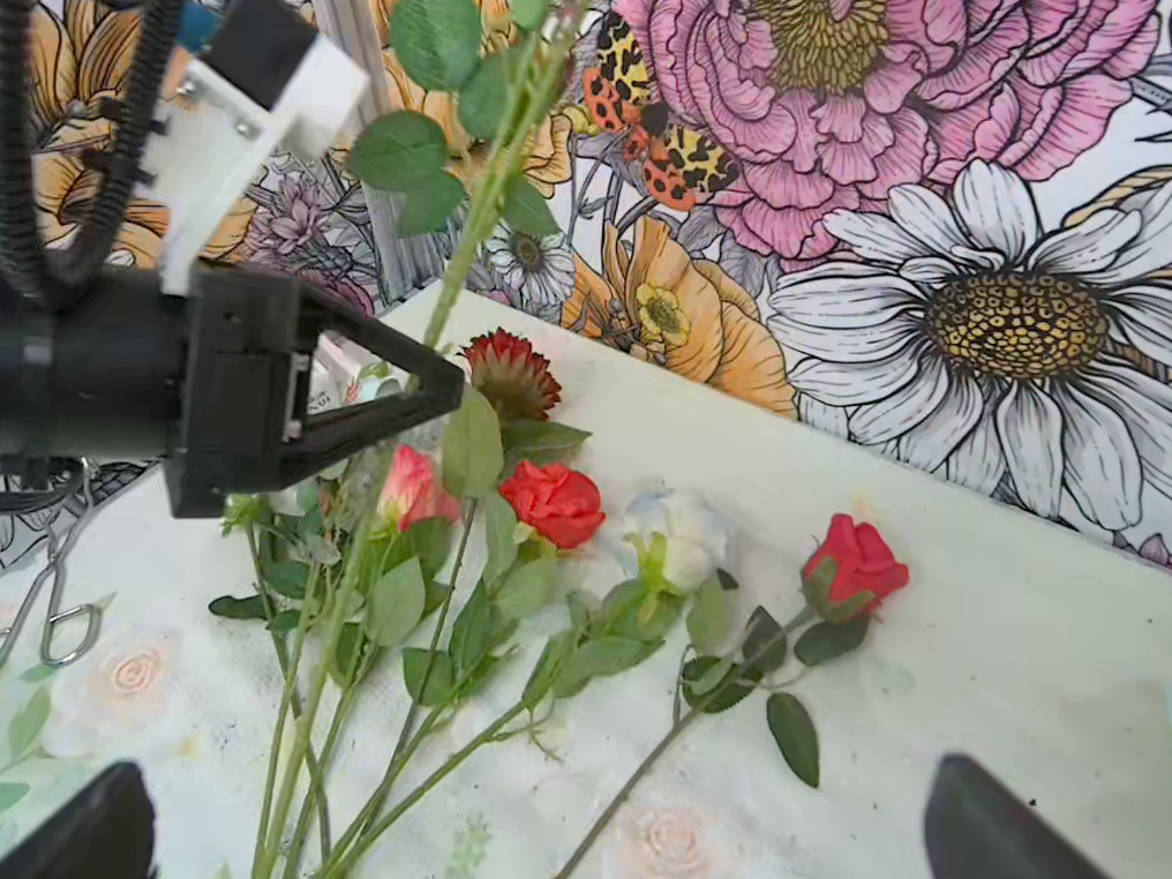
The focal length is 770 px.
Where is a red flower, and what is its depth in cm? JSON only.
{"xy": [550, 497], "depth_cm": 55.1}
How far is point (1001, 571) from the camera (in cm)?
52.0
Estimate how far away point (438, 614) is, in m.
0.55
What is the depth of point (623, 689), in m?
0.48
